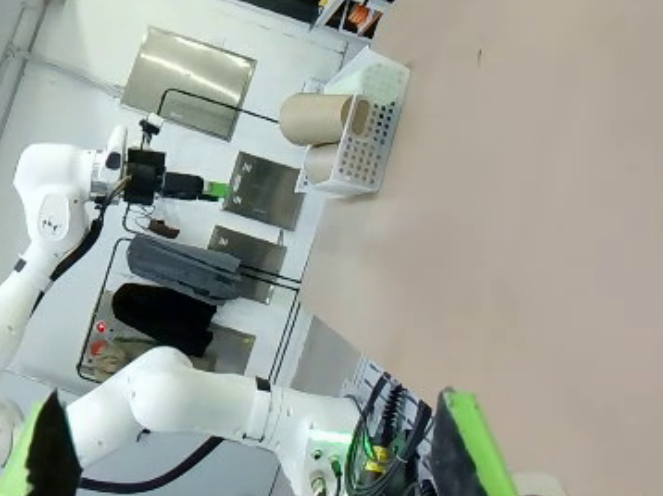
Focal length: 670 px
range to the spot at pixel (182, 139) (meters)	4.117
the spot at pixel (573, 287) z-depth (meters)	0.432
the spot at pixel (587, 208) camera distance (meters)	0.440
